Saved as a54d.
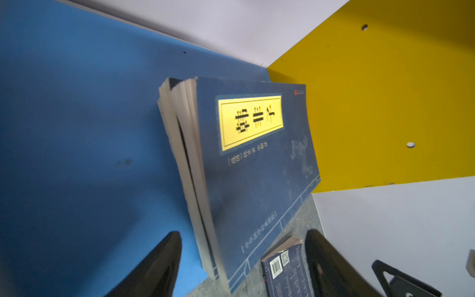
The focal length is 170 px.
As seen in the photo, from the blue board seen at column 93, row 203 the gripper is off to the right.
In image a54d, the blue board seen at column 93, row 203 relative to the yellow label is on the left.
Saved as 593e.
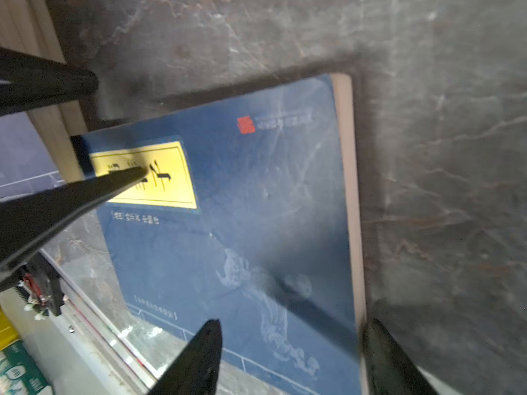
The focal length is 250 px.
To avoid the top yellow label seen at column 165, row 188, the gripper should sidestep right.
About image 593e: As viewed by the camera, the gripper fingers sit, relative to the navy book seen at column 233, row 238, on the right.
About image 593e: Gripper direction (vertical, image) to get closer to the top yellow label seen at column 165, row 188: up.
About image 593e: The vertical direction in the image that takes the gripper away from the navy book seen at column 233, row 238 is down.
